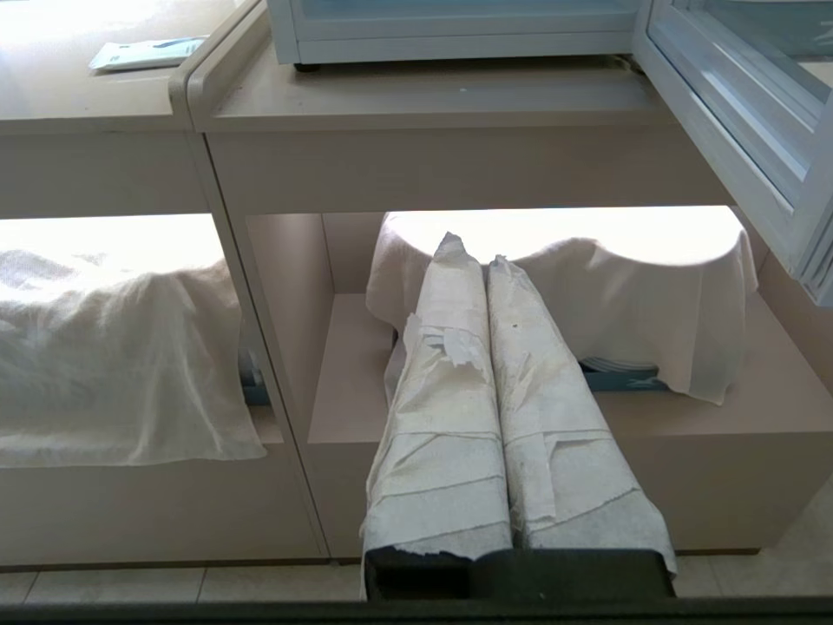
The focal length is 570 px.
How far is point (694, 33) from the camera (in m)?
0.418
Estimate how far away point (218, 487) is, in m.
0.898
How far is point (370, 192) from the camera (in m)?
0.553
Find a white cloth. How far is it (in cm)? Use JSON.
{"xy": [642, 272], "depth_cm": 74.0}
